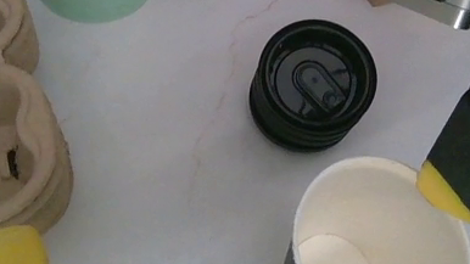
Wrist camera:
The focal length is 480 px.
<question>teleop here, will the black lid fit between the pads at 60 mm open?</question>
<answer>no</answer>
